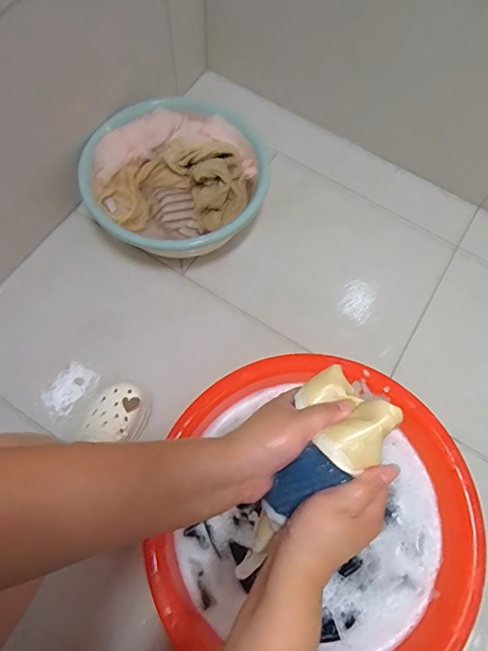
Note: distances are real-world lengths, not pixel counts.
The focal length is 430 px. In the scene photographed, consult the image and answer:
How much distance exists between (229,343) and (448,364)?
1.552 ft

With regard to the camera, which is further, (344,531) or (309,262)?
(309,262)

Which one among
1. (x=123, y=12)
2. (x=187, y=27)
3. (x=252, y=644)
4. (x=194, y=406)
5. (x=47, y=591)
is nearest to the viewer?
(x=252, y=644)

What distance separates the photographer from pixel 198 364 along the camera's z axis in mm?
969

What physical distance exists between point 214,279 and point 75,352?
0.349 metres

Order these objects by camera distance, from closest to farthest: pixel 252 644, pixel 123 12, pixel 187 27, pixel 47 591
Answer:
pixel 252 644, pixel 47 591, pixel 123 12, pixel 187 27

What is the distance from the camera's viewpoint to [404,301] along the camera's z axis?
0.948m

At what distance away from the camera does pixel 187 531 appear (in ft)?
2.077

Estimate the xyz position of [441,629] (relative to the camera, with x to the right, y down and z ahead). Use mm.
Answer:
(267, 412, 575)

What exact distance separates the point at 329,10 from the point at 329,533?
1329mm

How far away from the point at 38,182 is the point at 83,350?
39.3 cm

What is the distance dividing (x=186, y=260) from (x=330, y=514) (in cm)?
72.5

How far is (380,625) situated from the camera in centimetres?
60.7

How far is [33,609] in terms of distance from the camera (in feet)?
2.412

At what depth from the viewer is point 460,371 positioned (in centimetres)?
90.1

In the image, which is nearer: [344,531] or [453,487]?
[344,531]

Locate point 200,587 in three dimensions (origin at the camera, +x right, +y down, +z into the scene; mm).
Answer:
(-62, 376, 610)

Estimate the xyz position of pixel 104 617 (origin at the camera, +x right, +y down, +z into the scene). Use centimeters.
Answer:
(-24.1, 50.4, 73.4)

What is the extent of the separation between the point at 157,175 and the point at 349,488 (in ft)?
2.523

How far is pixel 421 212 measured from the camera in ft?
3.366

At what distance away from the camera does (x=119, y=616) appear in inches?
28.88

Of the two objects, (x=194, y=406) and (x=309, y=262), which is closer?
(x=194, y=406)

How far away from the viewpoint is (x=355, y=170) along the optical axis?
3.399ft
